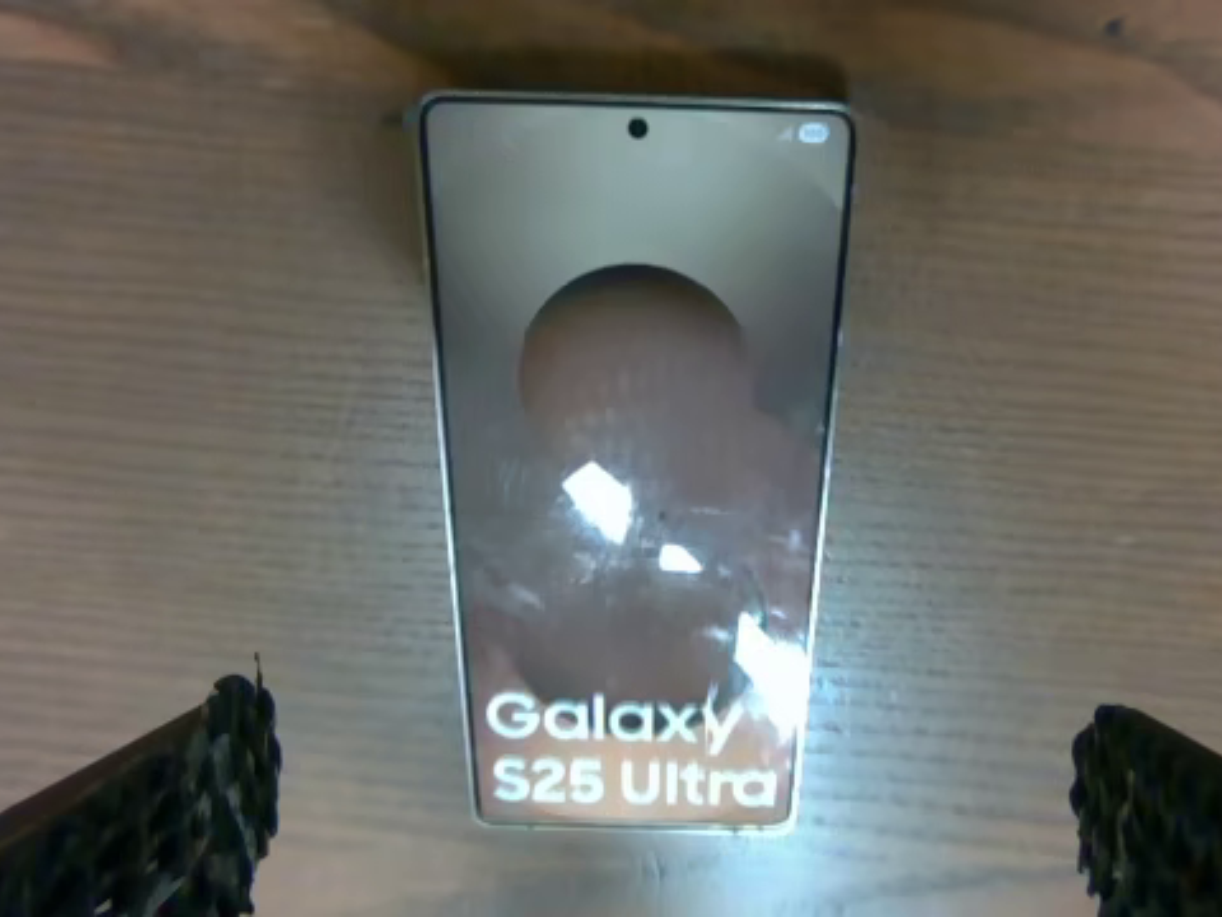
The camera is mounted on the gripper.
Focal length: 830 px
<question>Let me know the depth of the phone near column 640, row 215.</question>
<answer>about 5.8 inches</answer>
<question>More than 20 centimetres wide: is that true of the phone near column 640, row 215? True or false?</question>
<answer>false</answer>
